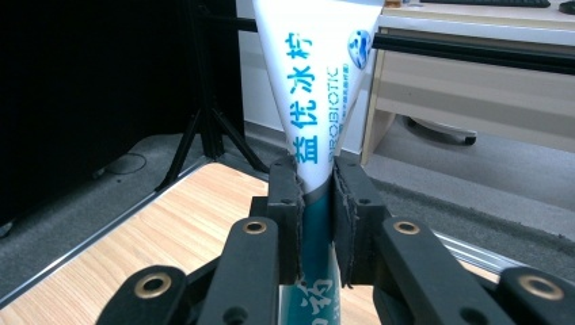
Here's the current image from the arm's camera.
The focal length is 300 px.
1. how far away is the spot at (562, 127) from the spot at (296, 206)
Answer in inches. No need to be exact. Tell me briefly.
The estimated distance from the spot at (562, 127) to the spot at (296, 206) is 54 in.
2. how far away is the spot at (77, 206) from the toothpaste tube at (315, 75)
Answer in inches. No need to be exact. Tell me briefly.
The estimated distance from the spot at (77, 206) to the toothpaste tube at (315, 75) is 62 in.
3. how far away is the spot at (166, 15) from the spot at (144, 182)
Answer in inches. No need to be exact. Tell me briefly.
The estimated distance from the spot at (166, 15) to the spot at (144, 182) is 31 in.
